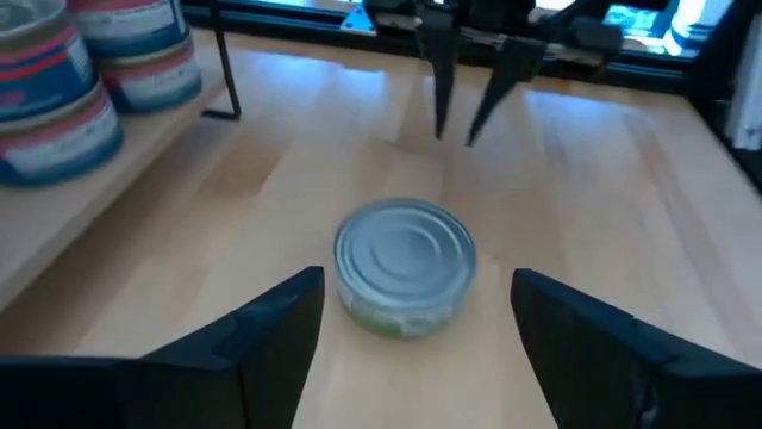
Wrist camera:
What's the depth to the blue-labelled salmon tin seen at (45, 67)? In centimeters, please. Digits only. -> 19.4
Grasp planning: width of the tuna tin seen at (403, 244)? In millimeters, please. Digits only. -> 78
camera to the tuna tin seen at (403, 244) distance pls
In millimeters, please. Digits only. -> 228
